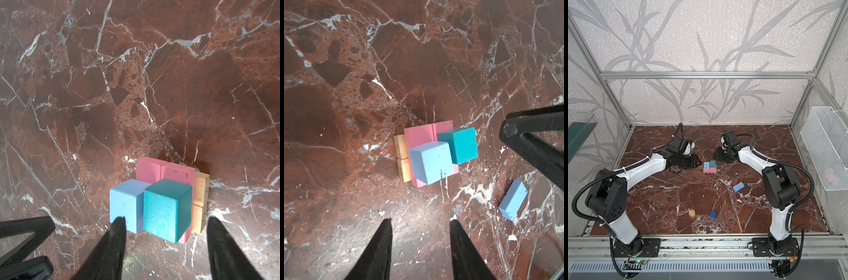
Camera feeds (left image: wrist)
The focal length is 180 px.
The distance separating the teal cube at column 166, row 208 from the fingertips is 3.2 centimeters.
